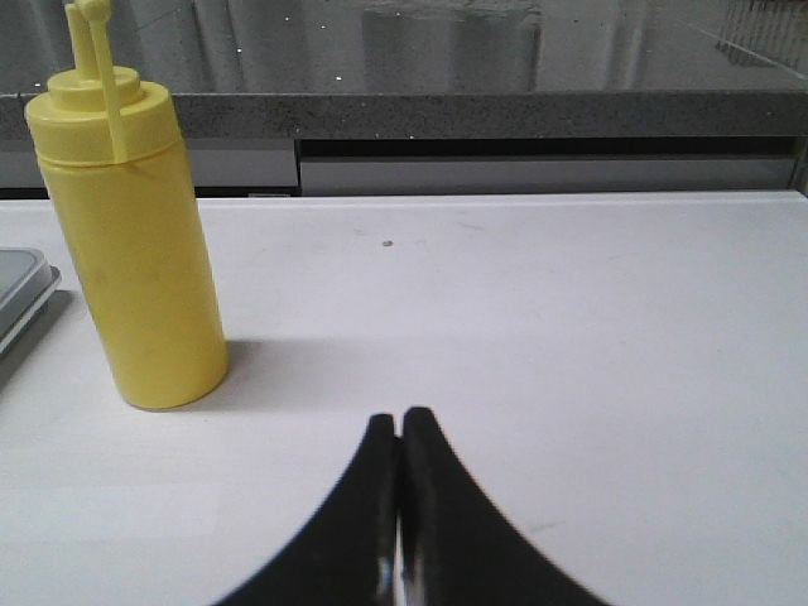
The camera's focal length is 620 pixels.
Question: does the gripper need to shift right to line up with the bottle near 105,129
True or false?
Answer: False

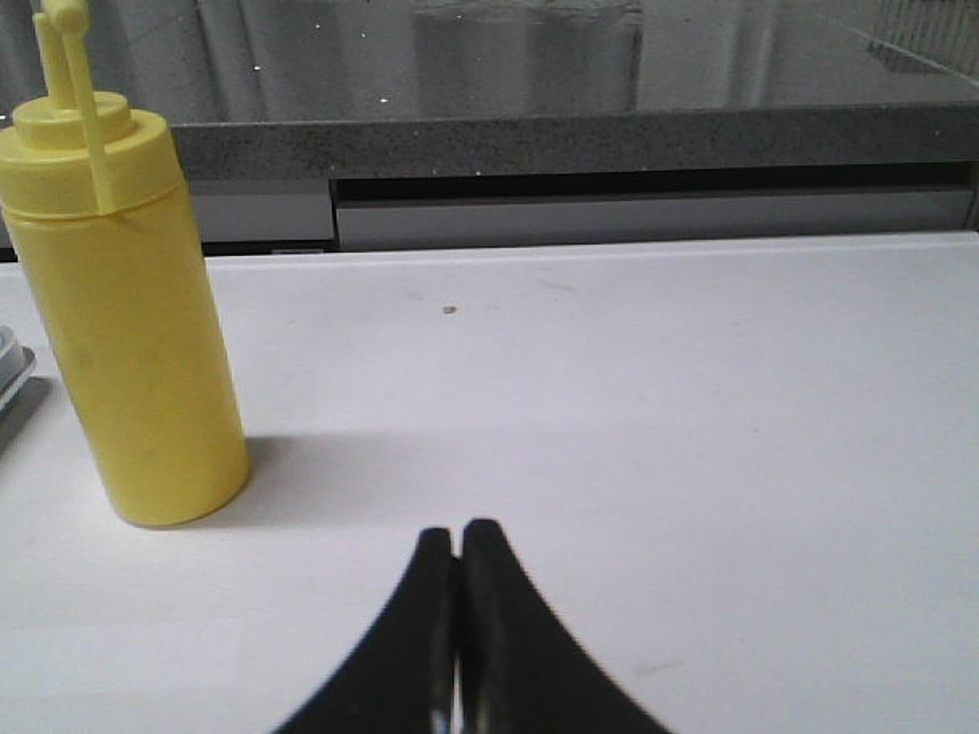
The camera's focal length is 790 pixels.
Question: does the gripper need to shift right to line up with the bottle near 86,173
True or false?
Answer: False

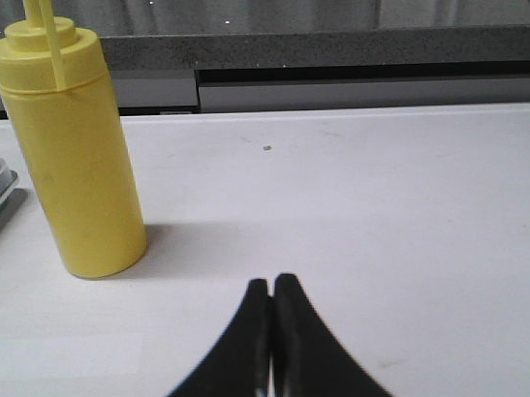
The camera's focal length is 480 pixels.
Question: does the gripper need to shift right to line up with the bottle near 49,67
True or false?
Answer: False

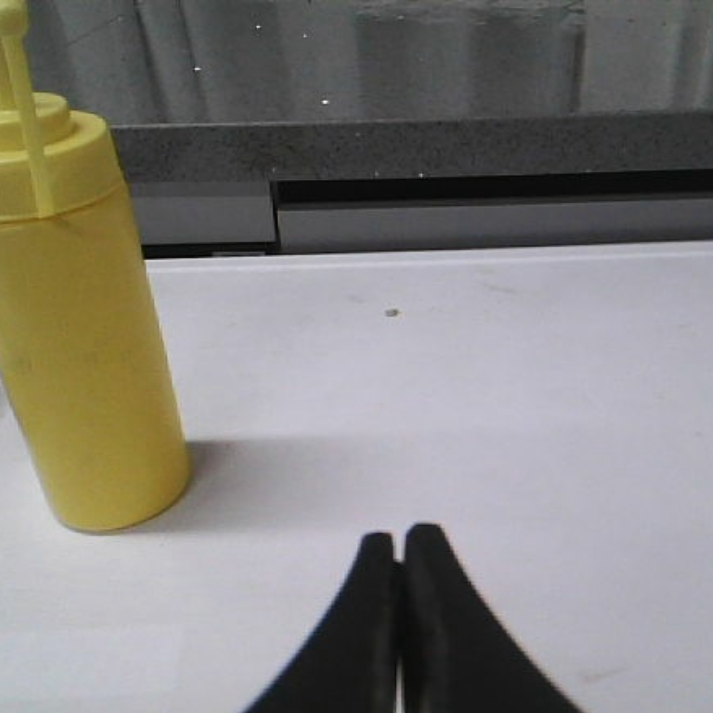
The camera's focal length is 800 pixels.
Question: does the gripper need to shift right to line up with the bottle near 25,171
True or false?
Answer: False

